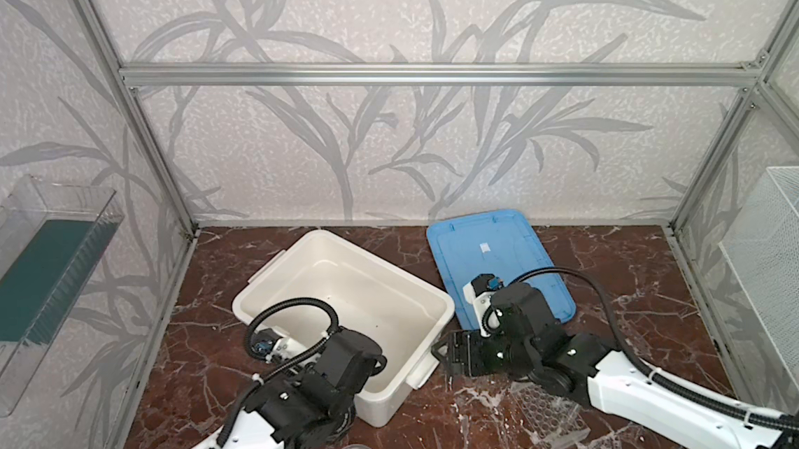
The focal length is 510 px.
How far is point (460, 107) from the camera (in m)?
1.049
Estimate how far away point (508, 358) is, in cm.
70.2
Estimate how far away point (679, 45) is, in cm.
95.3
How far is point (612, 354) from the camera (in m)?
0.593
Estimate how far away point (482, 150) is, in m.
1.132
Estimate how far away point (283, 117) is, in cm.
106.0
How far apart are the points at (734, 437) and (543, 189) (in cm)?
82.2
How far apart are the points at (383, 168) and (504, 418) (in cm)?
59.8
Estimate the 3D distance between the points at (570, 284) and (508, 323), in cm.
52.2
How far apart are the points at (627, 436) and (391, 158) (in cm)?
73.1
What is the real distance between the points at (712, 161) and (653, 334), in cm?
40.4
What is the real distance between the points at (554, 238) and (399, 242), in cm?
36.5
